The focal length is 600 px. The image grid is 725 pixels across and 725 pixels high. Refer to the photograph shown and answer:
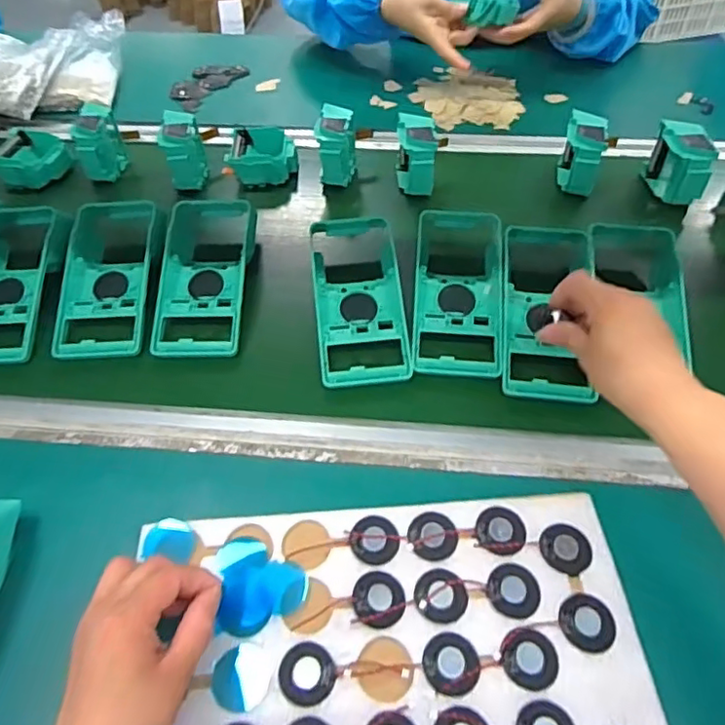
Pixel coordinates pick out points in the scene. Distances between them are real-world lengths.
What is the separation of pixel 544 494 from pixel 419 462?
0.096 metres

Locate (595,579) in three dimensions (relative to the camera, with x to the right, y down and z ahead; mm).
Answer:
(155, 143, 418)

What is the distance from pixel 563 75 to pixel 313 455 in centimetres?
75.4

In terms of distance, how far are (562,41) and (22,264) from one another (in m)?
0.798

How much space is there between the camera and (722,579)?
16.38 inches

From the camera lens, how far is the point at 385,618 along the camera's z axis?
40.6 centimetres

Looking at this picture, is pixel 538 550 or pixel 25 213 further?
pixel 25 213

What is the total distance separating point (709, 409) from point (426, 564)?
0.676 ft

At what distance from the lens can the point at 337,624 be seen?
406 millimetres

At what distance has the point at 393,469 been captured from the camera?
1.591 ft

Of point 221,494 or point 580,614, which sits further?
point 221,494

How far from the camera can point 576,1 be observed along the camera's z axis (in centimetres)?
77.9

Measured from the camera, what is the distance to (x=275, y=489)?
0.485m

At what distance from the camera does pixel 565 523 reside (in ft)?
1.445

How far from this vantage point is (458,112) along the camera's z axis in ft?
2.642

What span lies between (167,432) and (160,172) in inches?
16.44

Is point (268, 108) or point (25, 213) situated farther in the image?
point (268, 108)

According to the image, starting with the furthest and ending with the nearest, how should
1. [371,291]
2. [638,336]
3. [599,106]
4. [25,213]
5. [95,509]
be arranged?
[599,106] > [25,213] > [371,291] > [95,509] > [638,336]

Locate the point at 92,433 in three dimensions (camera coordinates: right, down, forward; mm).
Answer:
(-224, 57, 505)

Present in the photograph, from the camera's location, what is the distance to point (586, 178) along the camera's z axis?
2.188 feet

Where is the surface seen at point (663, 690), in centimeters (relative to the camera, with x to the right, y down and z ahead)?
(19.5, 21.0, 41.4)

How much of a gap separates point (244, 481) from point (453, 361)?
0.676 feet

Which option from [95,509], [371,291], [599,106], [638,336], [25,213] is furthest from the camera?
[599,106]
